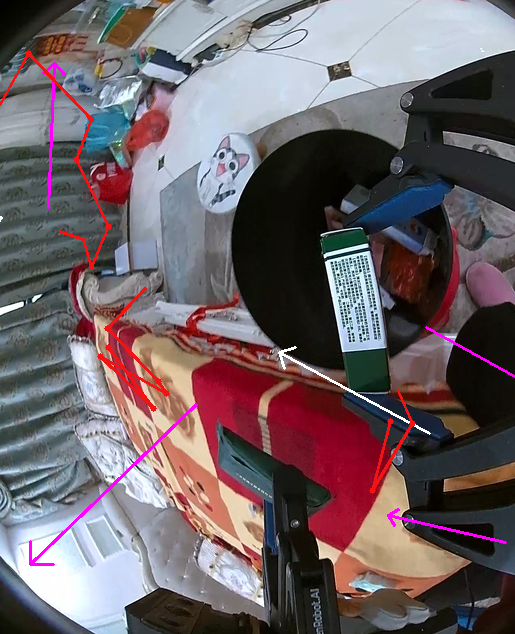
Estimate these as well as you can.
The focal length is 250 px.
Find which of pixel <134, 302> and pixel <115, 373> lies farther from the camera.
pixel <134, 302>
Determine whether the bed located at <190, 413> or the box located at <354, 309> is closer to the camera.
box
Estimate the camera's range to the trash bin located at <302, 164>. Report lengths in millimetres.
200
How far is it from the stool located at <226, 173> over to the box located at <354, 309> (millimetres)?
704
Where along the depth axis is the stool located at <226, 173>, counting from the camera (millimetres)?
645
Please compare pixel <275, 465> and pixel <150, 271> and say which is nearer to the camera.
pixel <275, 465>
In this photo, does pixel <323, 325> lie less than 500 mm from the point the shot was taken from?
Yes.
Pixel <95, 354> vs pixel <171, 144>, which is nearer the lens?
pixel <171, 144>
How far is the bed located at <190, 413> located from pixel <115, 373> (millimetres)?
547
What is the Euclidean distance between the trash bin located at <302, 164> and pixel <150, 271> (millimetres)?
1363
